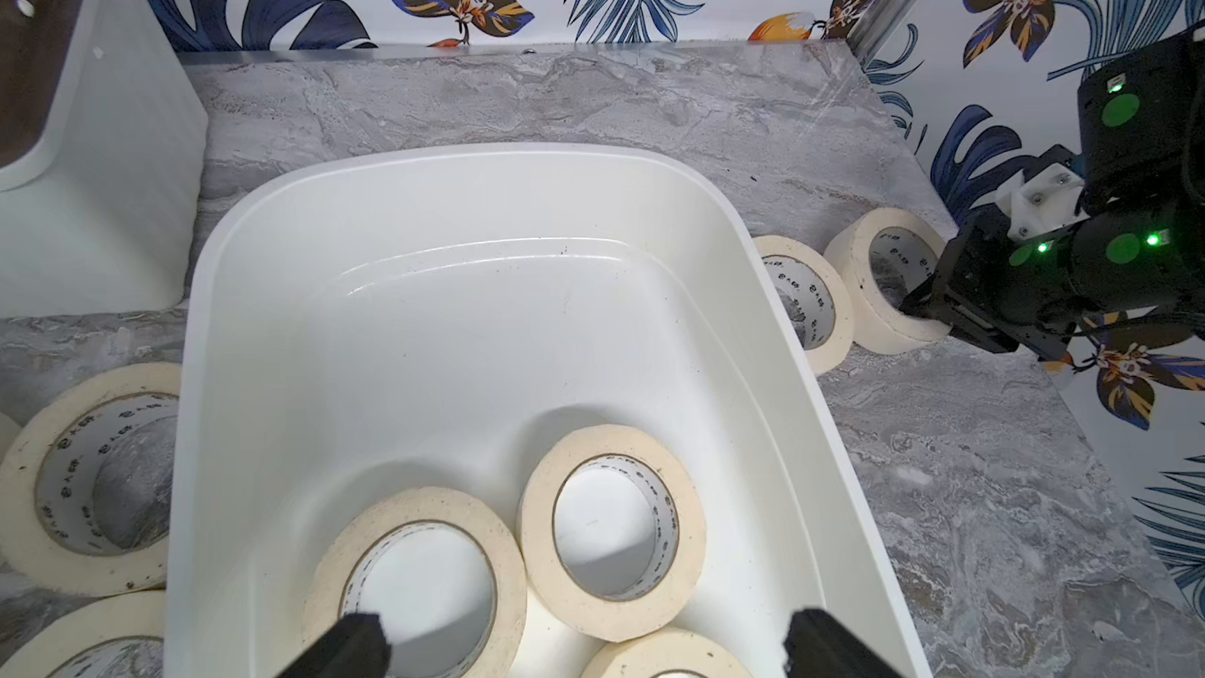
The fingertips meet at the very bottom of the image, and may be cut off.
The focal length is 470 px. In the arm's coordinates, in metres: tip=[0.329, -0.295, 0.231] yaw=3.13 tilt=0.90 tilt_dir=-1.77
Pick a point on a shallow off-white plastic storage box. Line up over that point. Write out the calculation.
Shallow off-white plastic storage box: pixel (446, 304)
Spot straight below the gripper: (514, 610)
Error right in the picture: about -0.058 m
Error up in the picture: about 0.192 m
Picture right, in the arm's axes = (cos(yaw), sin(yaw)) = (cos(3.13), sin(3.13)) = (-1.000, 0.012)
Picture up, in the arm's axes = (-sin(yaw), cos(yaw)) = (-0.012, -1.000)
Move = error right * picture right + error up * picture up = -0.058 * (-1.000, 0.012) + 0.192 * (-0.012, -1.000) = (0.056, -0.193) m
Goal = tip + move = (0.329, -0.295) + (0.056, -0.193) = (0.385, -0.488) m
Distance to move = sqrt(0.056^2 + (-0.193)^2) = 0.201 m
Already lined up (within 0.02 m)? 0.201 >= 0.02, so no
